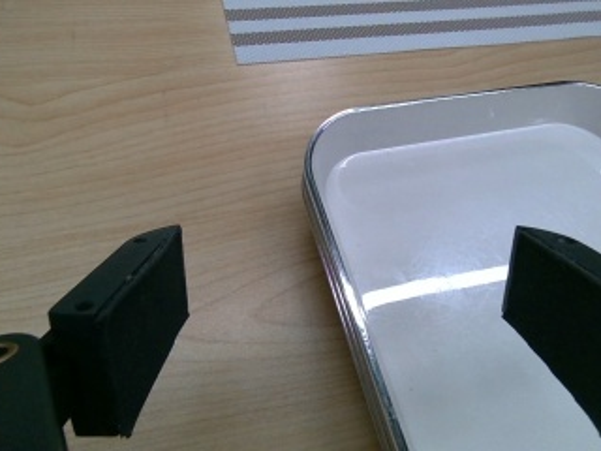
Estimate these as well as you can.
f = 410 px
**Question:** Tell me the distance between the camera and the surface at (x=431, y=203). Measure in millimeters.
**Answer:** 166 millimetres

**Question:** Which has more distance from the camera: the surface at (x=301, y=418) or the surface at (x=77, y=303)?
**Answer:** The surface at (x=301, y=418)

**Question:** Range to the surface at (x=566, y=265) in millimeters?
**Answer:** 77 millimetres

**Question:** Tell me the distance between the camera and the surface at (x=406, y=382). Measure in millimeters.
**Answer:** 130 millimetres

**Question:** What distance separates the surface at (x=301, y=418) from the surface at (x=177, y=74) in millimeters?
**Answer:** 166 millimetres

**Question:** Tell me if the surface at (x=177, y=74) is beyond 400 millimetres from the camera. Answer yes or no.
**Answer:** No

